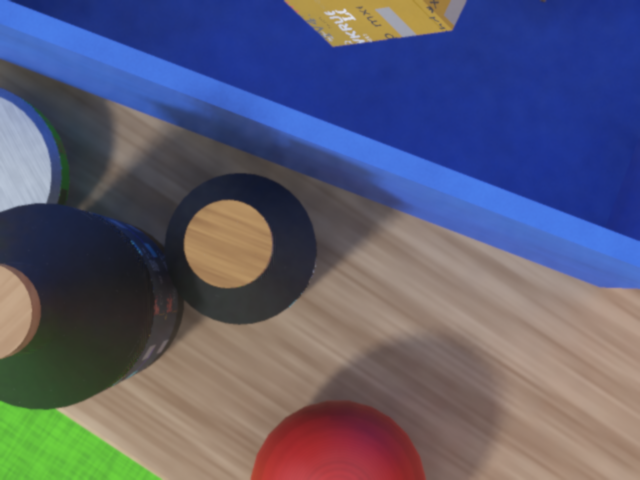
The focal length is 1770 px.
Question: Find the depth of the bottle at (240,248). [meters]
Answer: 0.604

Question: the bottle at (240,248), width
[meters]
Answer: 0.059

